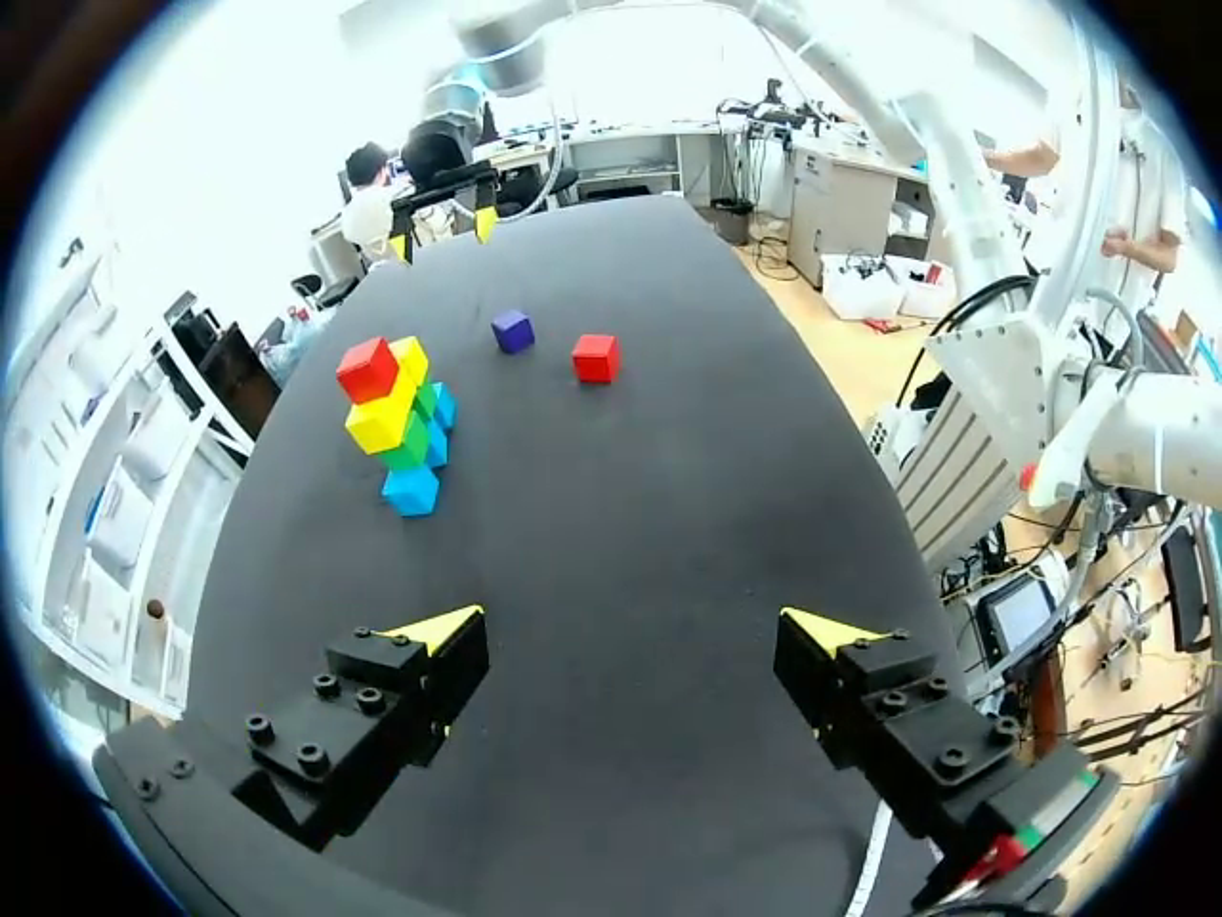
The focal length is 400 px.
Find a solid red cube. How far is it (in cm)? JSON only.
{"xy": [596, 354], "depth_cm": 32.5}
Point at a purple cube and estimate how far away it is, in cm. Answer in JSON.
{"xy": [510, 325], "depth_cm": 36.6}
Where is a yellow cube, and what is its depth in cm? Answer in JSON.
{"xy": [375, 421], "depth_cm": 22.0}
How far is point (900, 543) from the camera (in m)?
0.224
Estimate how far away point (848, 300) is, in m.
1.567
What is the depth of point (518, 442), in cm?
31.3
